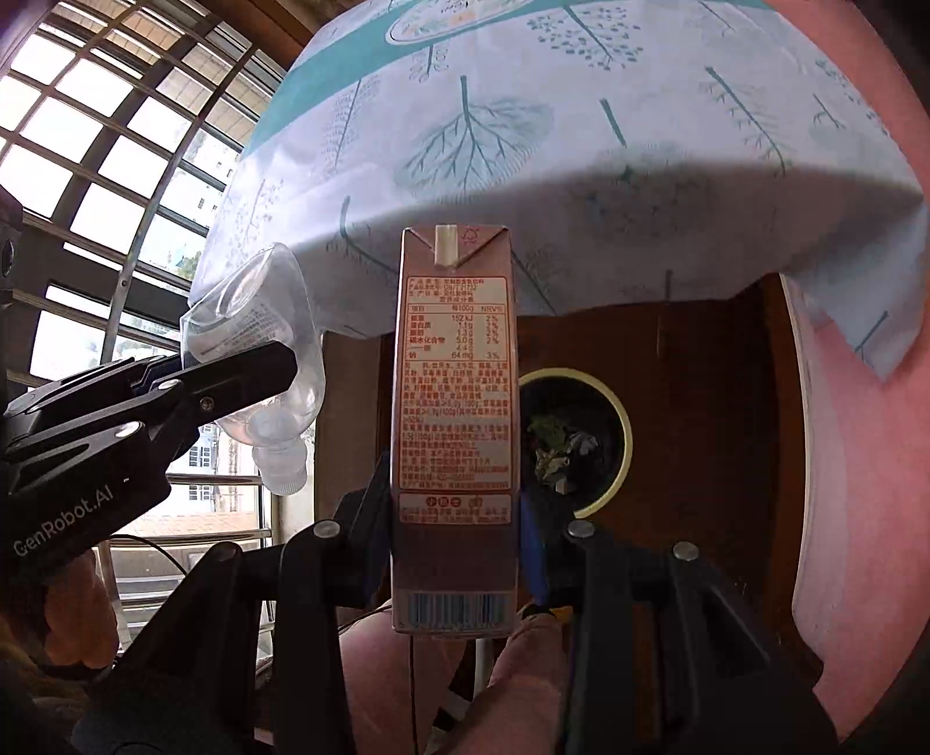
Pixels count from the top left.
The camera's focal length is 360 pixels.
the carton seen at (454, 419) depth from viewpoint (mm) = 102
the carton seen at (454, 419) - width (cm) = 3.7
